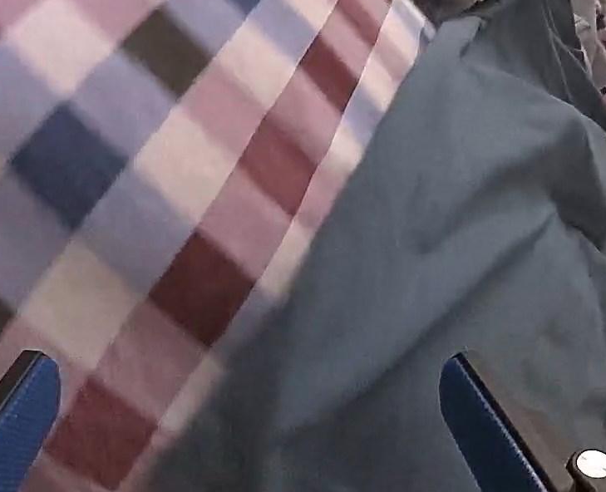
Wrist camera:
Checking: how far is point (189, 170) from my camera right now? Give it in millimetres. about 148 millimetres
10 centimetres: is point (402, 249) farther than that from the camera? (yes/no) yes
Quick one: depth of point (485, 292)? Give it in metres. about 0.232 metres
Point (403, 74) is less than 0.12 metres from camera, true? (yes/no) no
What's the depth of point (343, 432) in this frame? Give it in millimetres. about 170 millimetres
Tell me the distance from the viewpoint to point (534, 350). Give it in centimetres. about 25.4 centimetres
